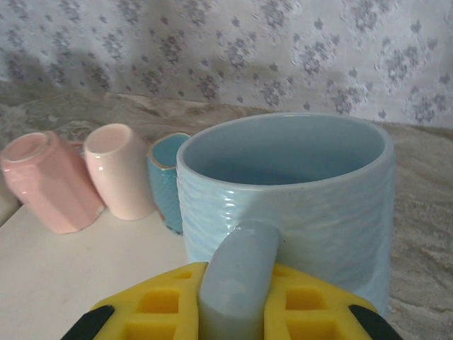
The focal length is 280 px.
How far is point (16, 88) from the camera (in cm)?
62.5
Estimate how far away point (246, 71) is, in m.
0.450
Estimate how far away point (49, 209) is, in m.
0.309
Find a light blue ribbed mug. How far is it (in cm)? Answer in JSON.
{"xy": [312, 175], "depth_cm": 15.0}
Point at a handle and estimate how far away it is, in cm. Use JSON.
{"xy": [235, 286], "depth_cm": 6.4}
